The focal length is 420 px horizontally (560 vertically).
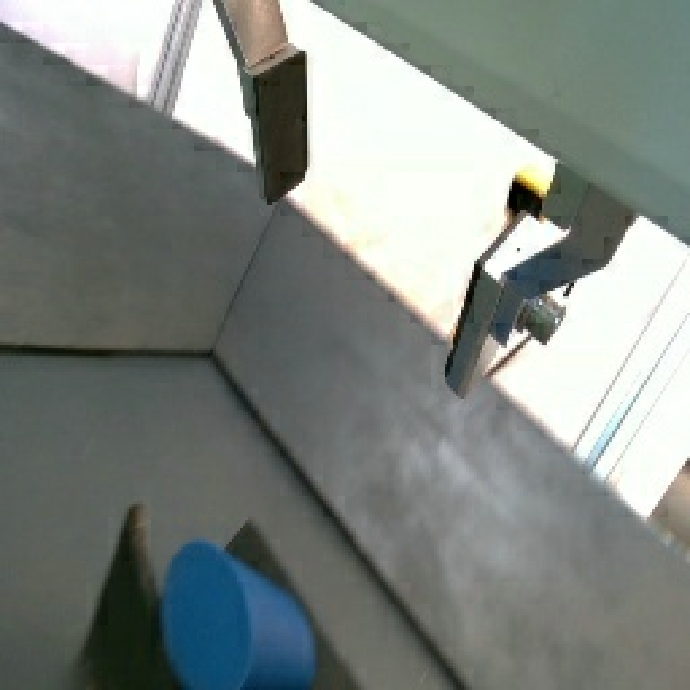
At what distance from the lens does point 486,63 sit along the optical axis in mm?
70

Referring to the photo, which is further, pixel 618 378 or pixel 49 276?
pixel 618 378

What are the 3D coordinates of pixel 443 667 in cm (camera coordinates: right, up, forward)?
(8.8, -19.8, 34.6)

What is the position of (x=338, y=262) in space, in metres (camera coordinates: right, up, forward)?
(0.002, 0.083, 0.550)

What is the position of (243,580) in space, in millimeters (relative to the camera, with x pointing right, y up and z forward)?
(-39, -74, 178)

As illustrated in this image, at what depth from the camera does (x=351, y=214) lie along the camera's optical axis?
644 mm

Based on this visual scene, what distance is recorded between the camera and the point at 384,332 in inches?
19.46

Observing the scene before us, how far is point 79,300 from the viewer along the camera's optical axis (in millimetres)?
377

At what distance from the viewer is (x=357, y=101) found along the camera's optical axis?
2.130 feet

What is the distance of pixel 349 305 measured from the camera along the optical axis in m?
0.515

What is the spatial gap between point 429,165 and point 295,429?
1.134 ft

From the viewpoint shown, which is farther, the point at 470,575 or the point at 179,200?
the point at 179,200

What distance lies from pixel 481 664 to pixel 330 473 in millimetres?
177

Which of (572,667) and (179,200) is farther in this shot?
(179,200)

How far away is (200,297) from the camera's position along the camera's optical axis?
48.7 cm

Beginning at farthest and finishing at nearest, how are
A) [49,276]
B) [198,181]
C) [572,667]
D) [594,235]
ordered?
[198,181] → [49,276] → [572,667] → [594,235]

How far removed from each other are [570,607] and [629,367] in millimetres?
210

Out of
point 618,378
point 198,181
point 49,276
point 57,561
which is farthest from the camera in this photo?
point 198,181

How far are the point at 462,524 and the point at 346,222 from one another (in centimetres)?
38.4

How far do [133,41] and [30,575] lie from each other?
89.4 centimetres

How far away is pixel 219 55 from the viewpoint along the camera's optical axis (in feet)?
2.737

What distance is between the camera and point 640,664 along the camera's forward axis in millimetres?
334

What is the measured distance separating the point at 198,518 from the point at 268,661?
0.160 m
